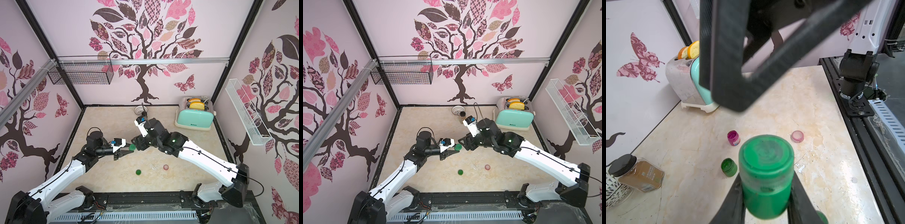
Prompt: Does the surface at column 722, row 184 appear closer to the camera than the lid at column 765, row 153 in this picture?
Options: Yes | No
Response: No

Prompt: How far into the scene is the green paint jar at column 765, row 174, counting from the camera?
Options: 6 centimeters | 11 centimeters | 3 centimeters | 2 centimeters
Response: 6 centimeters

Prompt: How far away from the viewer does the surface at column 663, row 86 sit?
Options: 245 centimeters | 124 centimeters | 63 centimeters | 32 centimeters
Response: 63 centimeters

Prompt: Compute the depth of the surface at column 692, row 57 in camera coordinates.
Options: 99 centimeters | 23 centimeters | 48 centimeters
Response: 48 centimeters

